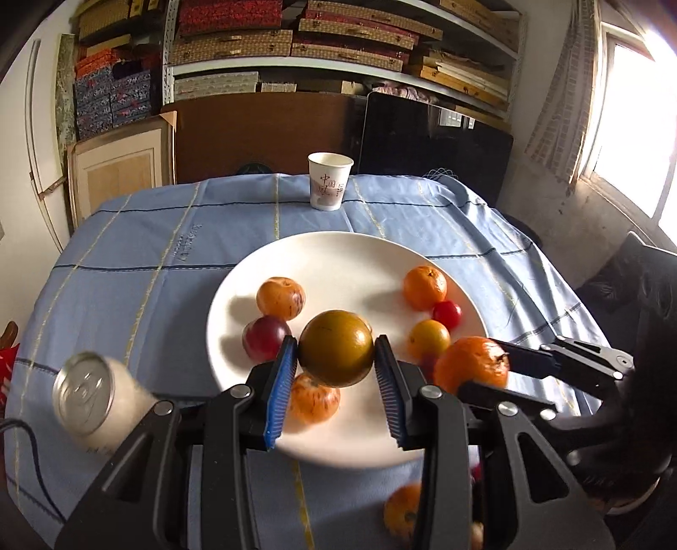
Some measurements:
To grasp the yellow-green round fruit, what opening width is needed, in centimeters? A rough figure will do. About 3 centimeters
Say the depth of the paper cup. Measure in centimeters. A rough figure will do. About 39 centimeters
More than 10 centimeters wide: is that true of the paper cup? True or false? False
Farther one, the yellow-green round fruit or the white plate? The white plate
